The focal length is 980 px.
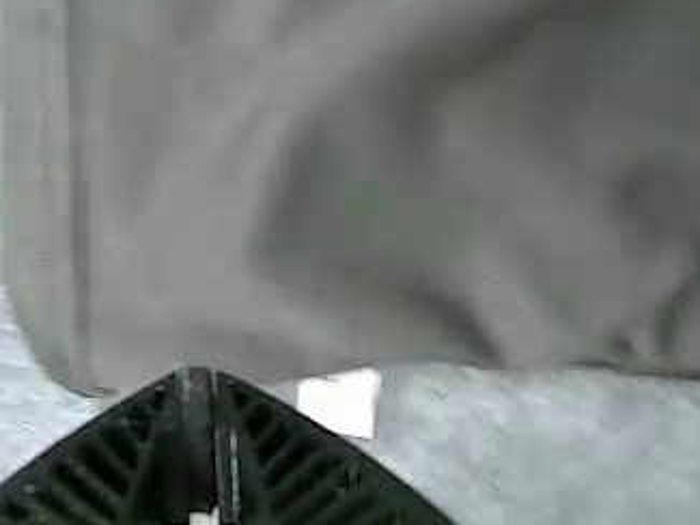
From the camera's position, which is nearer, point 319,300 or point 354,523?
point 354,523

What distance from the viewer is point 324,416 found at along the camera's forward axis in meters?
0.223

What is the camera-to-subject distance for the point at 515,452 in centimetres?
22.8

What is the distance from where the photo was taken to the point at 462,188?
218 mm

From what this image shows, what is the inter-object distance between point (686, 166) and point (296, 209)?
8.5cm

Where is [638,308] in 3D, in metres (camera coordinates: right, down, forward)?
(0.063, 0.010, 0.225)

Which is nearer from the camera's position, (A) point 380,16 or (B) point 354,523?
(B) point 354,523

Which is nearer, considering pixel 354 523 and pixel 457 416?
pixel 354 523

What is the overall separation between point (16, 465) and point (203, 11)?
0.111m

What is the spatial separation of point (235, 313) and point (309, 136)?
0.043 metres

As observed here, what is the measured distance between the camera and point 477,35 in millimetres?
214

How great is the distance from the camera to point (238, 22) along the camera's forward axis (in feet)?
0.686

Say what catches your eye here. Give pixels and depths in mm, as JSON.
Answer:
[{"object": "small white tag", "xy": [337, 403], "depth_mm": 222}]

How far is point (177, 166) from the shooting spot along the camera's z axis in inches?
8.36

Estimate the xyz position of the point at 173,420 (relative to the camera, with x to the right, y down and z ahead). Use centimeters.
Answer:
(-2.2, 1.9, 11.8)

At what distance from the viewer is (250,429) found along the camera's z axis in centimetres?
11.7

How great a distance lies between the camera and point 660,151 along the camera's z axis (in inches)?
8.68

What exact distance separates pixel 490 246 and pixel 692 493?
7.3 cm
